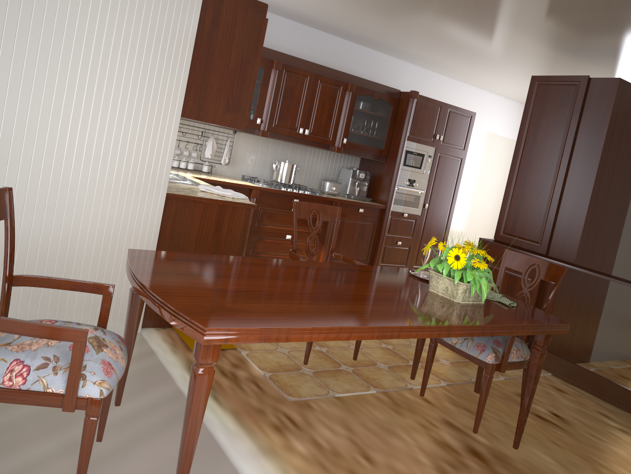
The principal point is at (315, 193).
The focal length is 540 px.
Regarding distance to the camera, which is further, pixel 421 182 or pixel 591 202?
pixel 421 182

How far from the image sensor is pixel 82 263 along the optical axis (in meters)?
2.65

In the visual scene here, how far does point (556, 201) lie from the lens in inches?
165

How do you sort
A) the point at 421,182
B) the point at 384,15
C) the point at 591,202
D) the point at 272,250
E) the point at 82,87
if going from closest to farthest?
the point at 82,87, the point at 591,202, the point at 384,15, the point at 272,250, the point at 421,182

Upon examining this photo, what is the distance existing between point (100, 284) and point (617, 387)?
3.38 meters

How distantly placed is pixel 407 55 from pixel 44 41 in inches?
172

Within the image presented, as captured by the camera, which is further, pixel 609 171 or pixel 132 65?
pixel 609 171

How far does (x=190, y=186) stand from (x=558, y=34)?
2935mm

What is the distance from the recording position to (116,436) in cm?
211

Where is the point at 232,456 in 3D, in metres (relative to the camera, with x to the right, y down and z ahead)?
(-0.32, 1.03, 2.13)

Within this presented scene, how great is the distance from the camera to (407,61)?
20.6ft

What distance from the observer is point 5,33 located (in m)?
2.06

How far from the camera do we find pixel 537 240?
4.30 meters

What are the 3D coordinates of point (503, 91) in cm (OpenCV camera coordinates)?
(238, -129, 691)

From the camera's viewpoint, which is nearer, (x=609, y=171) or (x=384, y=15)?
(x=609, y=171)

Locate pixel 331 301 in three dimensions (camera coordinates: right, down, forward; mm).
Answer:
(53, 351, 1772)

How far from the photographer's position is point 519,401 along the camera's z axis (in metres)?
3.31

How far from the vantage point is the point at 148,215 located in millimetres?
3000

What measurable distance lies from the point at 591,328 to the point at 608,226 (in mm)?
826

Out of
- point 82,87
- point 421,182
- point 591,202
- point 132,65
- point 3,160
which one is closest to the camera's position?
point 3,160

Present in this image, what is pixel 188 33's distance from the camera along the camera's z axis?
298 cm

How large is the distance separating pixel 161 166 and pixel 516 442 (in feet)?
7.16

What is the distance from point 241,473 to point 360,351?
5.38ft
